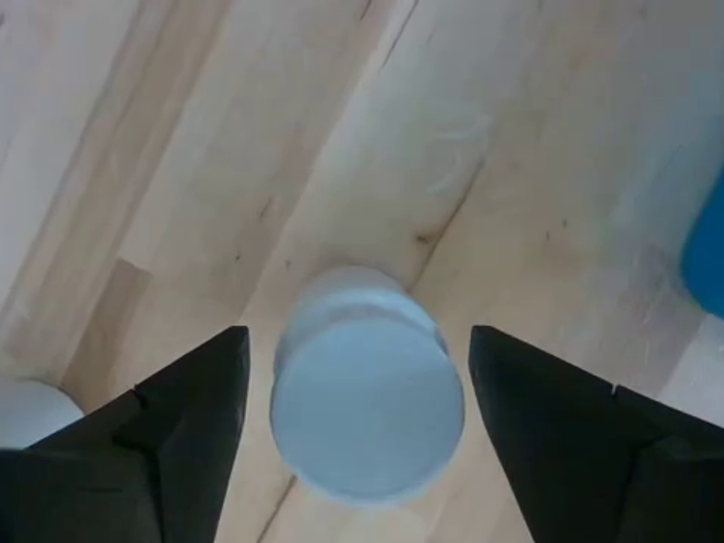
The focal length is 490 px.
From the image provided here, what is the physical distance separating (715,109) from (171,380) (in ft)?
0.57

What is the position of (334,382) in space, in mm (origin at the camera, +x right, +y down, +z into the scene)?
(-5, 19, 86)

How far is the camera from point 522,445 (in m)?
0.09

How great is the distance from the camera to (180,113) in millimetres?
146

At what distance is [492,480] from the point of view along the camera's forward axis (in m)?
0.17

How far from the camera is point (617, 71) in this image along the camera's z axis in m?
0.15

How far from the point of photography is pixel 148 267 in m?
0.15

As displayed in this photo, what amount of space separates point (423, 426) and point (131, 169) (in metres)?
0.12

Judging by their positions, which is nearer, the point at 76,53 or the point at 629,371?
the point at 76,53

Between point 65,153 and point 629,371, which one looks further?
point 629,371

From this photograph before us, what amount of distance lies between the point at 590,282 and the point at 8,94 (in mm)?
191

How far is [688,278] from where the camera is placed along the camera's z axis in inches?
6.31

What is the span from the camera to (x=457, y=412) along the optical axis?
0.09 meters

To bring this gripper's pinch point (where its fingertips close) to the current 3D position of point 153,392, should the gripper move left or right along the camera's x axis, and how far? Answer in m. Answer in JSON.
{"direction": "left", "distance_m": 0.033}

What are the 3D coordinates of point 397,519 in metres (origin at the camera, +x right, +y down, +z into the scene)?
(0.012, 0.084, 0.167)

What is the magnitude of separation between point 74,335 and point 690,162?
0.20 meters

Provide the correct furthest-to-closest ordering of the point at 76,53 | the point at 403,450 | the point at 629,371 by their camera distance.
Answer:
1. the point at 629,371
2. the point at 76,53
3. the point at 403,450

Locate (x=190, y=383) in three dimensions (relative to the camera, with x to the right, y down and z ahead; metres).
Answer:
(-0.026, 0.017, 0.073)

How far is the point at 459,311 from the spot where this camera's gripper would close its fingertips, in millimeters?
57

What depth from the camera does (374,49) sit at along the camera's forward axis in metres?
0.15

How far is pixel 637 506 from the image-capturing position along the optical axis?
6.3 cm

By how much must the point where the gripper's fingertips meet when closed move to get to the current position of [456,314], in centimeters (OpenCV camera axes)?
(2.8, -0.4, 4.9)

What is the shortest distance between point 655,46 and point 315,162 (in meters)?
0.11

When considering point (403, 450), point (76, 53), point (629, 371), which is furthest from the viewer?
point (629, 371)

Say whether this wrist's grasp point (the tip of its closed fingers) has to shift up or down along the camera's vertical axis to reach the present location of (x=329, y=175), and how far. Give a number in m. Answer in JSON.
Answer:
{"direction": "up", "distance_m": 0.047}

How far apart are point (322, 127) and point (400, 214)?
36 millimetres
